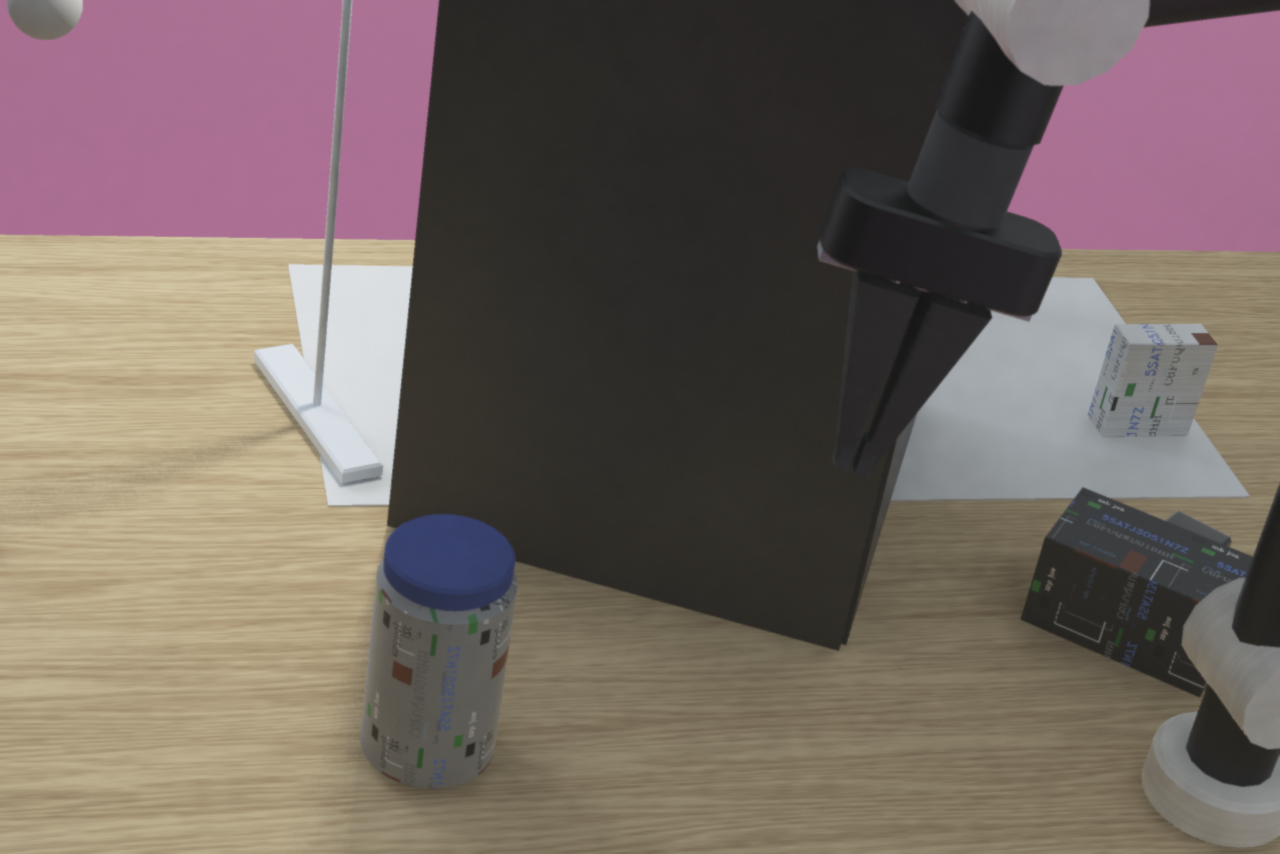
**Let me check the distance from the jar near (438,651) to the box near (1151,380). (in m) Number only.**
0.69

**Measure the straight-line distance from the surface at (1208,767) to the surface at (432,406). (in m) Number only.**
0.52

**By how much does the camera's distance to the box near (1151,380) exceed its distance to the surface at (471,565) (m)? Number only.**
0.46

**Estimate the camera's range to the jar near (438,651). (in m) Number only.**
1.23

